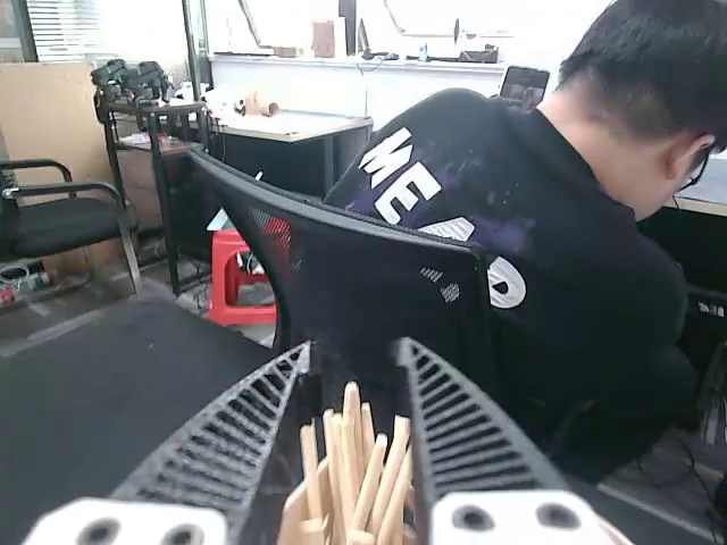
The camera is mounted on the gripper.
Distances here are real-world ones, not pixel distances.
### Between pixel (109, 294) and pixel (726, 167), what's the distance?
6.1ft.

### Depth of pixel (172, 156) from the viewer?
5.7ft.

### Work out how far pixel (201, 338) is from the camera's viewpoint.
1.9ft.

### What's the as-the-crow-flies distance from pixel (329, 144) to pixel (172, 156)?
1.9ft.

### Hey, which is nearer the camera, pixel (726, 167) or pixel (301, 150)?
Pixel (726, 167).

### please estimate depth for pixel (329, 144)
6.5ft.

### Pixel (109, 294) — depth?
5.8ft.

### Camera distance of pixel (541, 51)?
6.3ft.

